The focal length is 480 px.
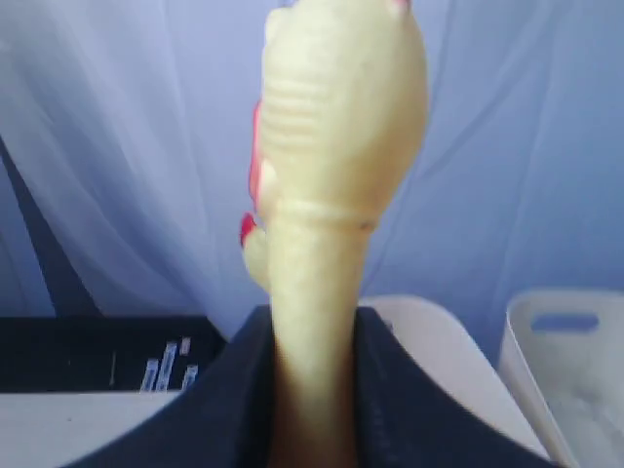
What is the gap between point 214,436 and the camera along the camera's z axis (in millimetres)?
64

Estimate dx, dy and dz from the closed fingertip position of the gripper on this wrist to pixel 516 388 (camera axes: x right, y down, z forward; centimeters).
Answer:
(19.2, 13.4, 33.7)

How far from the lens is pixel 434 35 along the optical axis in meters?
0.505

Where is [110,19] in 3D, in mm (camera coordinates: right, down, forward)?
(-206, -197, 498)

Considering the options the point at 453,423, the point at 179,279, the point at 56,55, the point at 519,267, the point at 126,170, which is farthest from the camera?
the point at 179,279

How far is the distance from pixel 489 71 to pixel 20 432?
0.630 metres

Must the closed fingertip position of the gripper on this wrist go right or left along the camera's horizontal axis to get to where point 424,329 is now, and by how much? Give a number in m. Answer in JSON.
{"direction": "right", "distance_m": 0.109}

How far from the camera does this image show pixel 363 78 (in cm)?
9.0

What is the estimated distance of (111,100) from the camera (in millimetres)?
552

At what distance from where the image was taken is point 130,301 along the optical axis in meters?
0.868

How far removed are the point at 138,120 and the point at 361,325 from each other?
0.523 metres

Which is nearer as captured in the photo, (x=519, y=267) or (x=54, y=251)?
(x=519, y=267)

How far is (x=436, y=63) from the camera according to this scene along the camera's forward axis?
52.1 cm

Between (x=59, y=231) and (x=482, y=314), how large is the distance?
0.662m

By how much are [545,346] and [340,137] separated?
1.790ft

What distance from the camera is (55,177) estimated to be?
2.251 ft

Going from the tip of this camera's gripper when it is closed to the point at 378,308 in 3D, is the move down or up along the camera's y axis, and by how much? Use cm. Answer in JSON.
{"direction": "down", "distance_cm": 6.4}

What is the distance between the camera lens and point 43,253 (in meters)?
0.842

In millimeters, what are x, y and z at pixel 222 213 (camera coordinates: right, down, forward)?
(-116, 1, 629)

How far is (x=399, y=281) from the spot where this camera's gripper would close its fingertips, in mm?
582

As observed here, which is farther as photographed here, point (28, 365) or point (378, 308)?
point (28, 365)

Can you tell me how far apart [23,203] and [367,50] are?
82.7 centimetres

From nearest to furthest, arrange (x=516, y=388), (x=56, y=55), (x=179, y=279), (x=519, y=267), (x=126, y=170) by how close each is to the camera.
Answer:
(x=516, y=388)
(x=56, y=55)
(x=126, y=170)
(x=519, y=267)
(x=179, y=279)

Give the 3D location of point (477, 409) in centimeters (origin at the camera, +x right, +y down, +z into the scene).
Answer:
(13.6, 16.1, 39.6)

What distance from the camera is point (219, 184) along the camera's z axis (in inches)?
23.88

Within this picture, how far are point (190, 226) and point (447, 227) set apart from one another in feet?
1.123

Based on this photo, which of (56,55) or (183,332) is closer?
(56,55)
